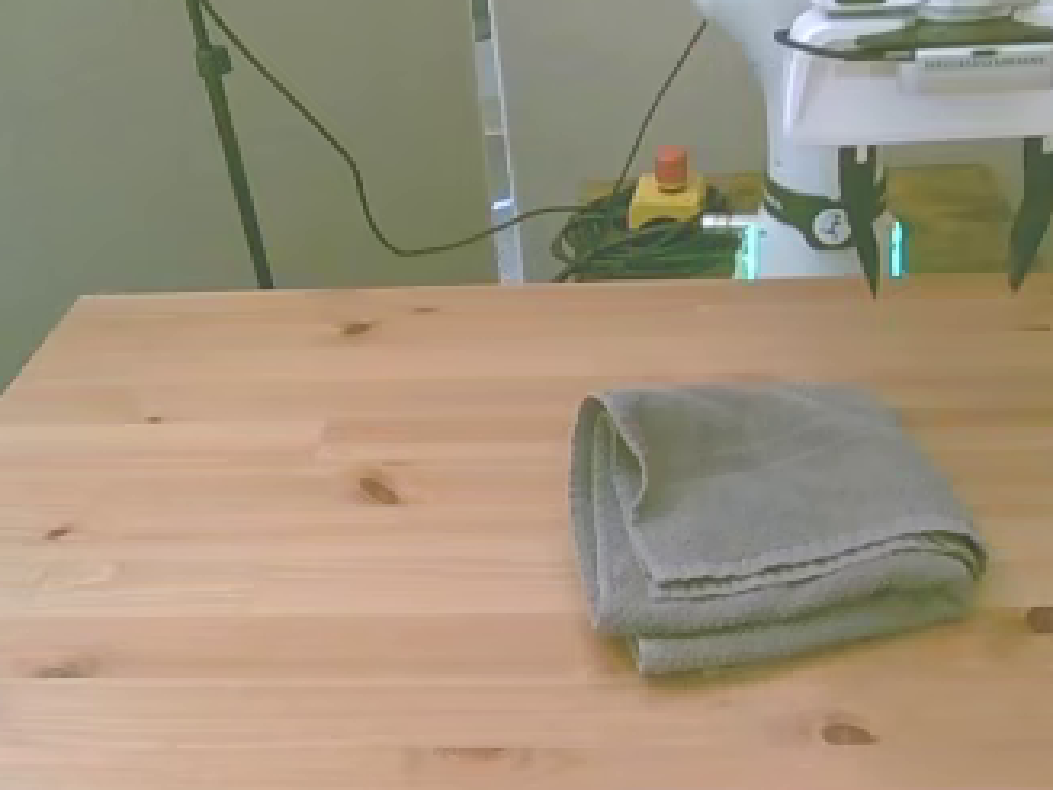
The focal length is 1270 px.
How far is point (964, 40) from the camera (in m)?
0.687
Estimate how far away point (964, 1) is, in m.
0.666
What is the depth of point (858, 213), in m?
0.755
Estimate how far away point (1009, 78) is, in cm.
70.9
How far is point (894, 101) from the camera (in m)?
0.716
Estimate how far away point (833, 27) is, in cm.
69.0
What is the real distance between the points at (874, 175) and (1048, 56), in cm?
11.4
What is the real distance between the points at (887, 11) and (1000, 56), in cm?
7.5
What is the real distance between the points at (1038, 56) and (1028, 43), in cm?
0.9
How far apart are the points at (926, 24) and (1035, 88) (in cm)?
7.3
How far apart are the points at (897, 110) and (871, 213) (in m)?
0.065
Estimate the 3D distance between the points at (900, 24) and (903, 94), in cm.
4.3
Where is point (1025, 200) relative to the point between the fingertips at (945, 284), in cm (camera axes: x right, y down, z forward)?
3.8, -4.6, -3.7
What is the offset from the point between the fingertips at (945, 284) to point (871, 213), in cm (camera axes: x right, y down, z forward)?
-5.1, -4.0, -3.1
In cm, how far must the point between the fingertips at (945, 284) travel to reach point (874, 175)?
9.0
